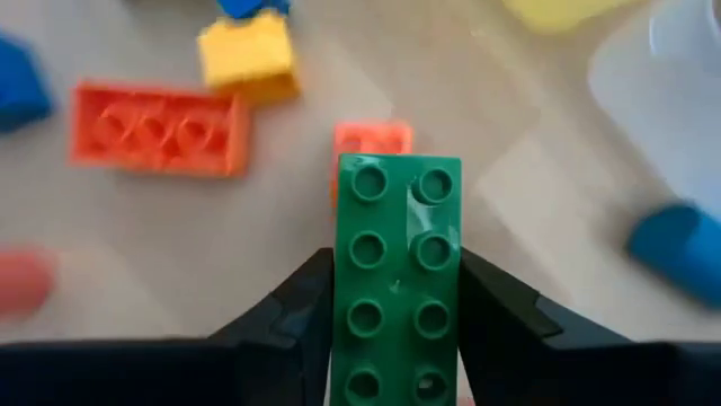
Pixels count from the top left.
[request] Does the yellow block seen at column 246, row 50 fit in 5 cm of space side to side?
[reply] yes
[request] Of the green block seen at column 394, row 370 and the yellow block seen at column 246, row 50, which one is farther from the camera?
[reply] the yellow block
